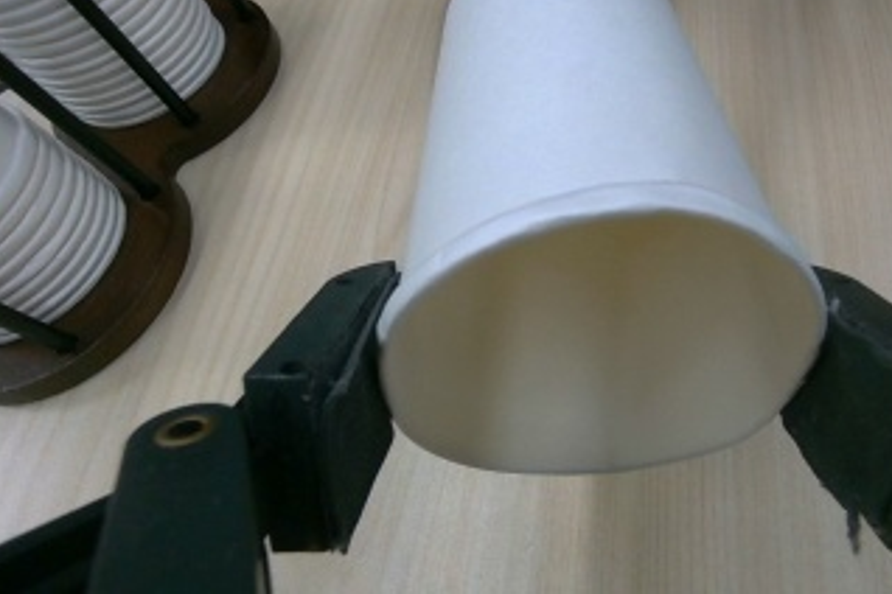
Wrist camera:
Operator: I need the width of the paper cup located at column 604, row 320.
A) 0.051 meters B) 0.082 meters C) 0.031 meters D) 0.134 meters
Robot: A) 0.051 meters
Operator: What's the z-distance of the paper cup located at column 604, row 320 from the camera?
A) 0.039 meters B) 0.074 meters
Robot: B) 0.074 meters
